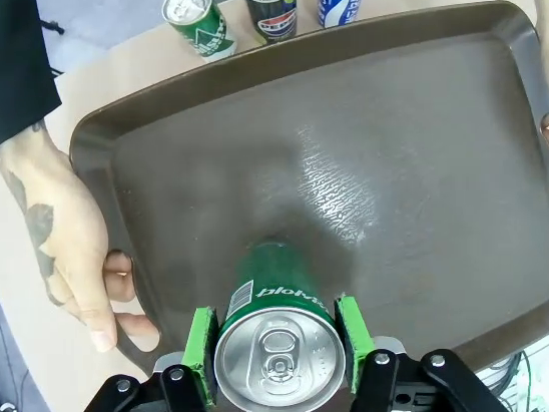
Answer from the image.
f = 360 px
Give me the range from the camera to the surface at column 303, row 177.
26.5 cm
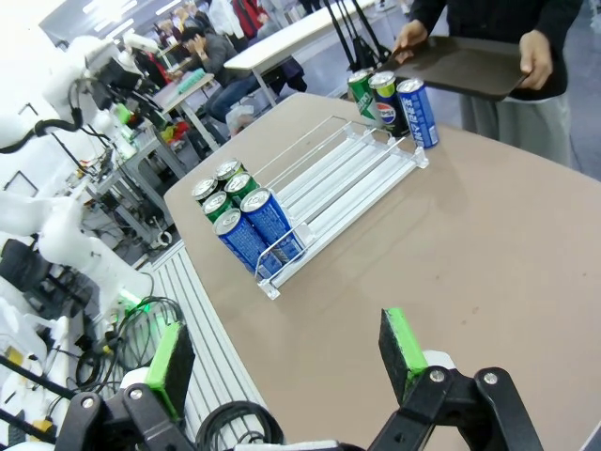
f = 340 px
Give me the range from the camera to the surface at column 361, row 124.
80.4 cm
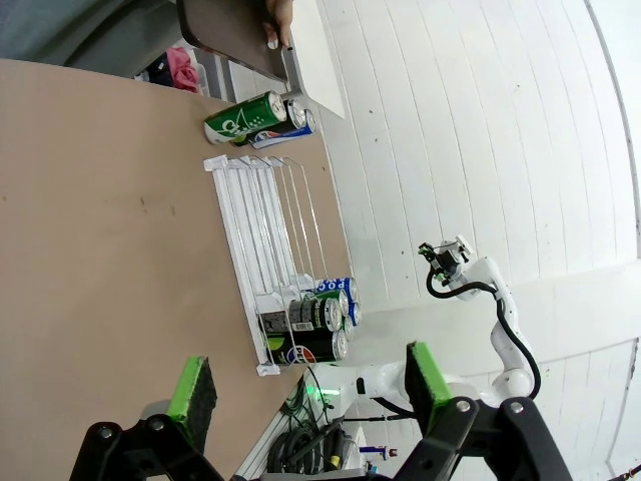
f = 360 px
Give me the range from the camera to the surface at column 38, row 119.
27.2 cm
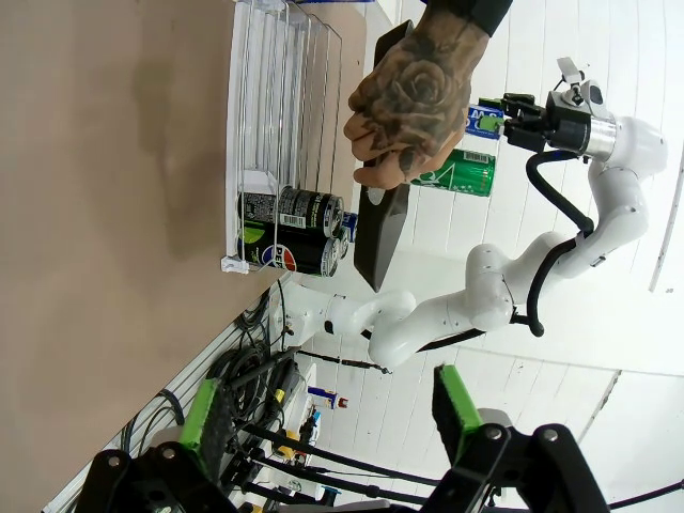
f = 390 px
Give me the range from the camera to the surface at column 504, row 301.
75.3 cm
